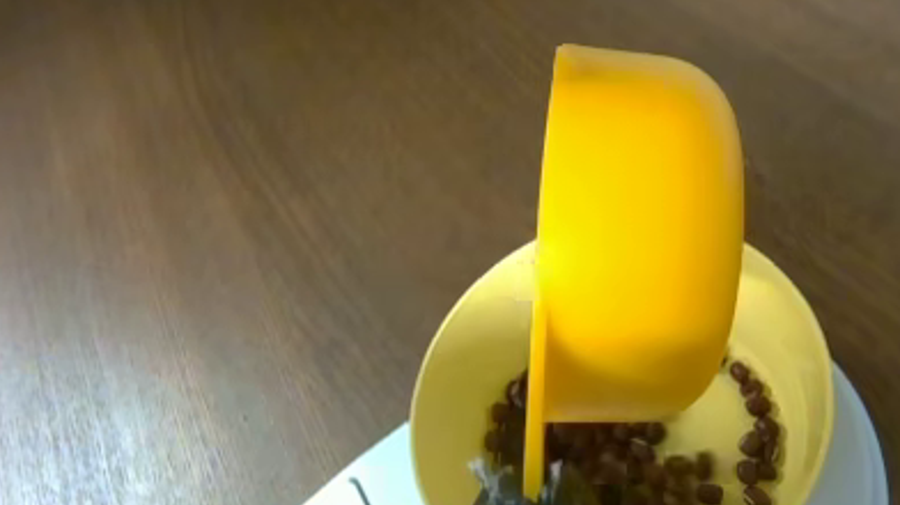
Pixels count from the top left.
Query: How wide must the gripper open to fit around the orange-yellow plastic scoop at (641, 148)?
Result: Roughly 29 mm.
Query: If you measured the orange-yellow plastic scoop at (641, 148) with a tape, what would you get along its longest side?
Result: Roughly 55 mm.
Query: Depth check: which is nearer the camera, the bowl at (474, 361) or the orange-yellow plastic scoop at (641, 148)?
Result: The orange-yellow plastic scoop.
